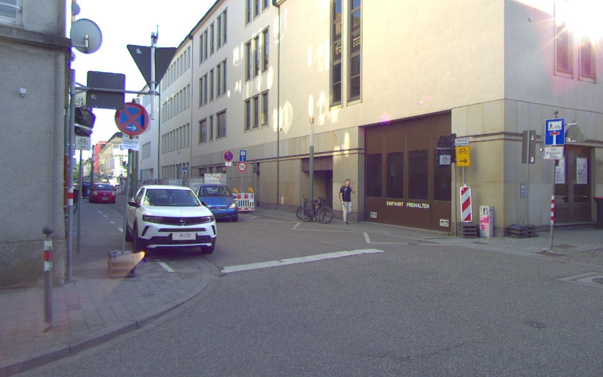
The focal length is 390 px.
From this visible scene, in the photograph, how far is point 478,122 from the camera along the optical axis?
12.6 m

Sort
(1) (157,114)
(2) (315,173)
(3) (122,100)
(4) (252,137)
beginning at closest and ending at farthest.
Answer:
1. (3) (122,100)
2. (2) (315,173)
3. (4) (252,137)
4. (1) (157,114)

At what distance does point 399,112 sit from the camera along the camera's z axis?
15392 millimetres

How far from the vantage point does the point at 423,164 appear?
13.2 metres

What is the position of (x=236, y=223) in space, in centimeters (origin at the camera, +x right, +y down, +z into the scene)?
(-237, 122, 1421)

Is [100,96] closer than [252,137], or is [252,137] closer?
[100,96]

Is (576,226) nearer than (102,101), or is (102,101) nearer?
(102,101)

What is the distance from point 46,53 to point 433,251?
321 inches

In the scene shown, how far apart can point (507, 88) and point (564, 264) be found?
6452mm

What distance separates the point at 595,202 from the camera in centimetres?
1404

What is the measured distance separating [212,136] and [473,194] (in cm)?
2543

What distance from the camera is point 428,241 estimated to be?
1042cm

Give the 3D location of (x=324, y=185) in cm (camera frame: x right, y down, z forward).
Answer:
(130, -17, 2250)

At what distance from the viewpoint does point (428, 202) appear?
1476 centimetres

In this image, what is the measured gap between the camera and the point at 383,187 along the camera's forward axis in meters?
16.9

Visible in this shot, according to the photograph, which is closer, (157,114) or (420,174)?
(420,174)

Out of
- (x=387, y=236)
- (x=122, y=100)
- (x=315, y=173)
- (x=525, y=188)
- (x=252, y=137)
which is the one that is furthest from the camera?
(x=252, y=137)

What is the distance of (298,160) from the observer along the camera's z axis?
2188 centimetres

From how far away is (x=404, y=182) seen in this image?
15.9 meters

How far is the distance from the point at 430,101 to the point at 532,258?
293 inches

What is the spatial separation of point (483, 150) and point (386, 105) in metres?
4.69

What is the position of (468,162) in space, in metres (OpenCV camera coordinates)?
(5.28, -0.81, 12.75)

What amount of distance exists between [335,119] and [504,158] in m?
8.41
